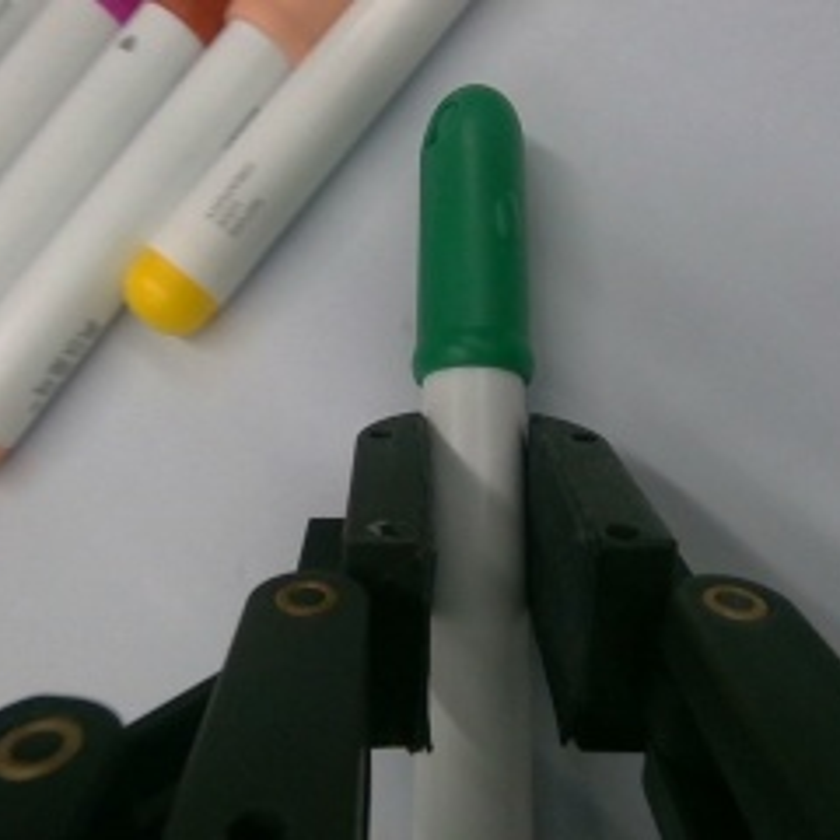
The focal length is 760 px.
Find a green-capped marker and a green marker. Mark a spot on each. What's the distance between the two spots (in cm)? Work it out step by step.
Green-capped marker: pixel (474, 218), depth ≈ 9.6 cm
Green marker: pixel (474, 358), depth ≈ 9.2 cm
Difference across the image ≈ 1.8 cm
Depth difference = 9.6 − 9.2 = 0.4 cm
Straight-line distance = √(difference across the image² + depth difference²) = √(1.8² + 0.4²) = 1.8 cm
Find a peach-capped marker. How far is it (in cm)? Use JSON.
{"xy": [124, 89], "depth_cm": 12.7}
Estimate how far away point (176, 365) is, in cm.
12.7
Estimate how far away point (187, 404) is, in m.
0.125
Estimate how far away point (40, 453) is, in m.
0.127
